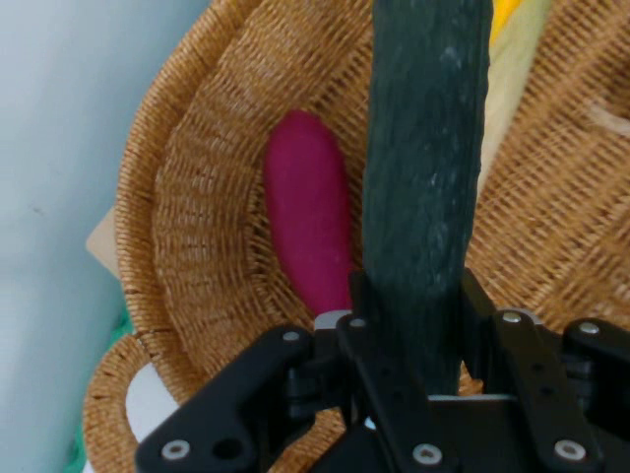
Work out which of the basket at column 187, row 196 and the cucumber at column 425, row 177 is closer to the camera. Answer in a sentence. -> Of the basket at column 187, row 196 and the cucumber at column 425, row 177, the lower depth value goes to the cucumber.
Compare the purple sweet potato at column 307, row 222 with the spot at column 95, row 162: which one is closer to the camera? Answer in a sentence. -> Between the spot at column 95, row 162 and the purple sweet potato at column 307, row 222, the nearer to the camera turns out to be the purple sweet potato at column 307, row 222.
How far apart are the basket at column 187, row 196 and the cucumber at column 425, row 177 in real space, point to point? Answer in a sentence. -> The vector from the basket at column 187, row 196 to the cucumber at column 425, row 177 has a length of 197 mm.
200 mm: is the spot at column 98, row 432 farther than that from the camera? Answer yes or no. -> yes
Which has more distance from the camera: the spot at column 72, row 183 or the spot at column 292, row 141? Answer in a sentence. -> Of the spot at column 292, row 141 and the spot at column 72, row 183, the one with the larger depth is the spot at column 72, row 183.
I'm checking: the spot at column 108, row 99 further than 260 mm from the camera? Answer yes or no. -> yes
